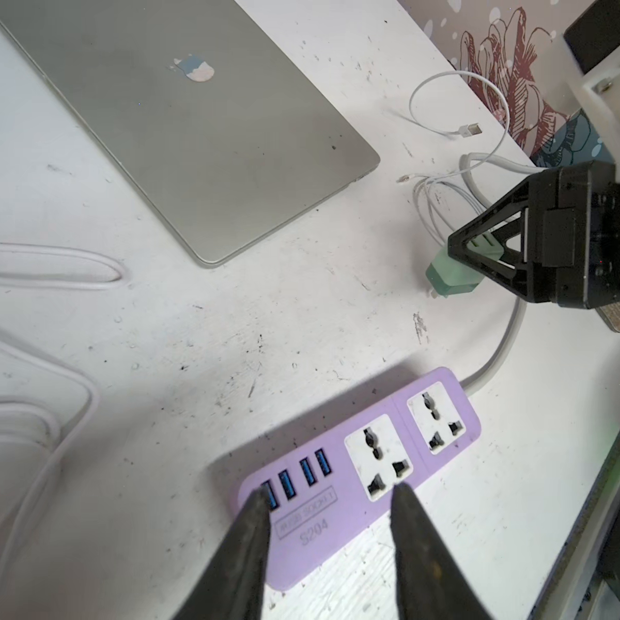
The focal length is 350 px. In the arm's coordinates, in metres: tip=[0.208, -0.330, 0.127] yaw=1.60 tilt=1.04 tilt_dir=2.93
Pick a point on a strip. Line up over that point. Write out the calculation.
Strip: pixel (370, 473)
Spot straight below the gripper: (246, 510)
Offset right in the picture ≈ 0.061 m
Offset up in the picture ≈ 0.017 m
Picture right, in the arm's axes = (cos(yaw), sin(yaw)) = (cos(1.60), sin(1.60)) = (-0.029, 1.000)
Picture up, in the arm's axes = (-sin(yaw), cos(yaw)) = (-1.000, -0.029)
Move = offset right × picture right + offset up × picture up = 0.061 × (-0.029, 1.000) + 0.017 × (-1.000, -0.029) = (-0.019, 0.061) m
Target = tip + move = (0.208, -0.330) + (-0.019, 0.061) = (0.189, -0.269) m
Length of the move = √((-0.019)² + 0.061²) = 0.064 m
Lined up to begin with (within 0.02 m)? 0.064 ≥ 0.02, so no
